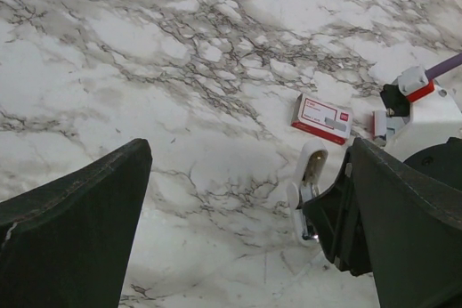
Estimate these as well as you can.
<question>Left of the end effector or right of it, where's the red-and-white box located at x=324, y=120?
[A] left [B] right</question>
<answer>[B]</answer>
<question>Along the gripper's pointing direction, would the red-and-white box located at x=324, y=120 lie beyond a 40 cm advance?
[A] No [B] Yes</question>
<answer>[A]</answer>
